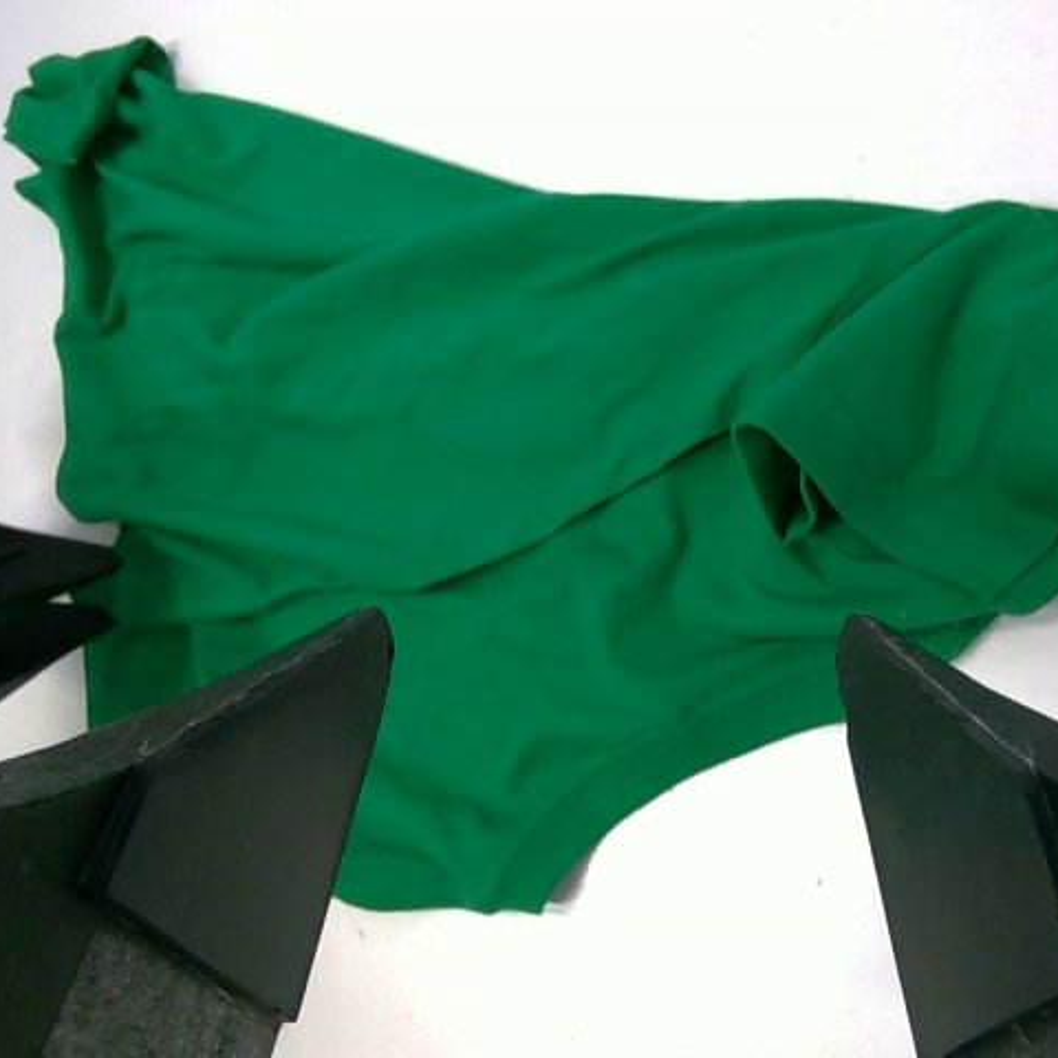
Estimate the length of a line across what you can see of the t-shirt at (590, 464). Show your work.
Actual span ≈ 27.8 cm
Endpoints: (507, 911), (640, 196)
Span in the image = √((640 − 507)² + (911 − 196)²) = 727 px
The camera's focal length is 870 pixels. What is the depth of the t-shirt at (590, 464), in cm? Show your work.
Depth = focal length × actual span ÷ span in the image = 870 × 27.8 ÷ 727 = 33.3 cm
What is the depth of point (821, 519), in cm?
28.7
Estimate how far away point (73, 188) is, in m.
0.467
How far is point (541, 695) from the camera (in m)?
0.336
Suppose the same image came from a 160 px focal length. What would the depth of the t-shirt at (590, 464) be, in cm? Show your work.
Depth = focal length × actual span ÷ span in the image = 160 × 27.8 ÷ 727 = 6.1 cm
